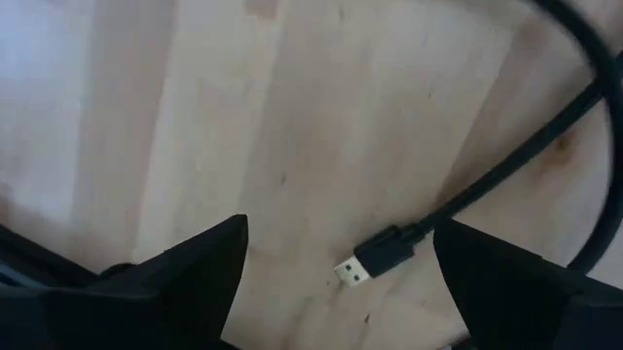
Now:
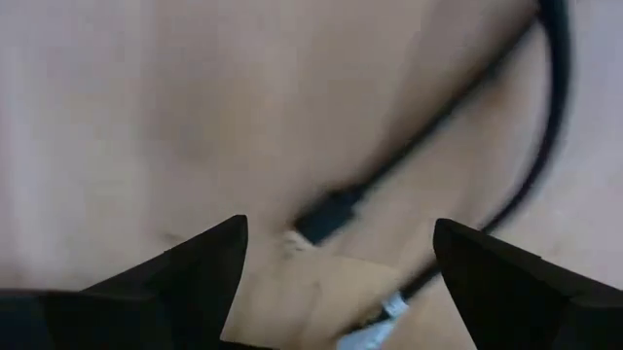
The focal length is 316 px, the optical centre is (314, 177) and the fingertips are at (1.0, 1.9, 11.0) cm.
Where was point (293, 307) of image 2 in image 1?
[341, 340]
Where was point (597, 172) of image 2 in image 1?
out of view
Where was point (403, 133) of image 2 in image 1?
[467, 178]
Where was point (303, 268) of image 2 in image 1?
[357, 299]
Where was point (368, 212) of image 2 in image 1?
[426, 251]
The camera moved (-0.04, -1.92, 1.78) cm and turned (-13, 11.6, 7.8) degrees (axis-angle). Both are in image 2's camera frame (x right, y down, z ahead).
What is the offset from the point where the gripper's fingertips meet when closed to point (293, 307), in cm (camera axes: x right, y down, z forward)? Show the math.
In image 1: (341, 340)
Lens distortion: small
Corrected for the turn = (341, 340) rotated by (13, -11.6, -7.8) degrees = (293, 257)
Parallax in y = 257 - 307 = -50 px
Pixels from centre = 257 - 177 = 80 px
Depth = (focal length · move down - pixels from centre · move ahead) / parallax = (316 · (-1.92) - 80 · 1.78) / (-50) = (-606.72 - 142.4) / (-50) = -749.12 / (-50) = 15.0 cm
Right of the camera = (x - centre x) · depth / focal length = (293 - 314) · 15.0 / 316 = -1.0 cm
Down from the camera = (y - centre y) · depth / focal length = (307 - 177) · 15.0 / 316 = 6.2 cm
Offset = (right, down, depth) - fingertips = (-1.0, 6.2, 15.0) - (1.0, 1.9, 11.0) = (-2.0, 4.3, 4.0) cm
Between the fingers? no
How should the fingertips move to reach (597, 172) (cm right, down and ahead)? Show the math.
In image 1: out of view, so can't triangulate
Depth ≈ 12.2 cm
Right of the camera ≈ 11.1 cm
Down from the camera ≈ -0.2 cm
Offset = (right, down, depth) - fingertips = (11.1, -0.2, 12.2) - (1.0, 1.9, 11.0) = (10.1, -2.1, 1.2) cm
Between the fingers? no
